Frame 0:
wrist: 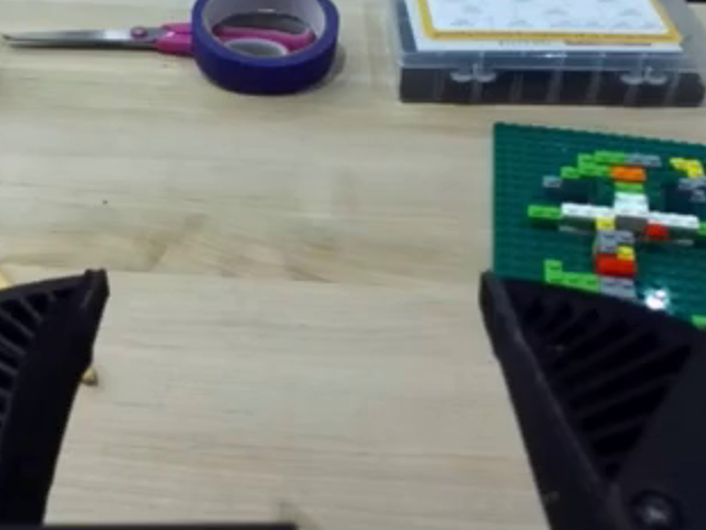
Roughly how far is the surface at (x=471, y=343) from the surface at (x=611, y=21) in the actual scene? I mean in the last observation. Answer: around 26.7 centimetres
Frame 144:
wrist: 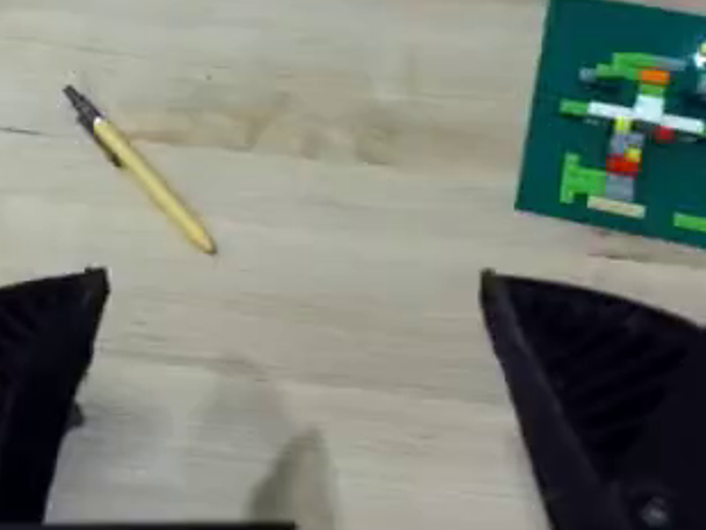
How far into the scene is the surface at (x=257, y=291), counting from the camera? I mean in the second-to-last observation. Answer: around 39.8 centimetres
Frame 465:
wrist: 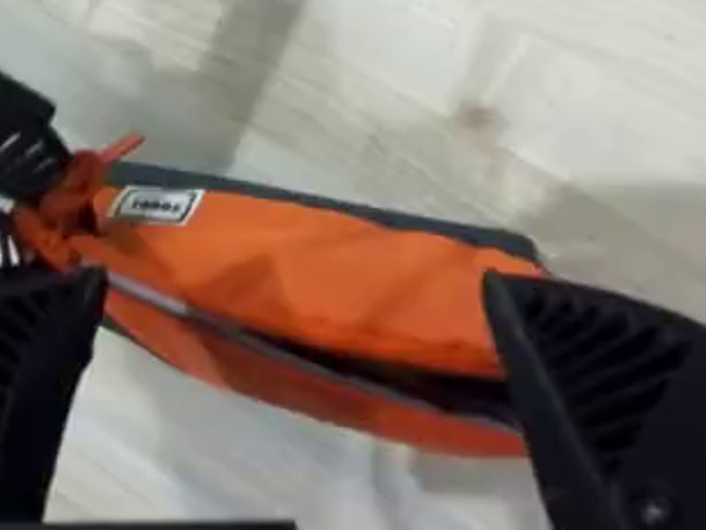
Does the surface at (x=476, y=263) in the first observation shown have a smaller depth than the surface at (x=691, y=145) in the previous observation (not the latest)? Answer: yes
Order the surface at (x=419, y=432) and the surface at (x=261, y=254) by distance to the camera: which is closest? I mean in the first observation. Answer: the surface at (x=419, y=432)
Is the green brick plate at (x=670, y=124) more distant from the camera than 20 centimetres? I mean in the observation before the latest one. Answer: yes
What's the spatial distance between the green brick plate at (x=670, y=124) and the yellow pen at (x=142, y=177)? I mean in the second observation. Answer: around 31.4 centimetres
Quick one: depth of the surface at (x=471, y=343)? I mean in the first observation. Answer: around 38.4 centimetres
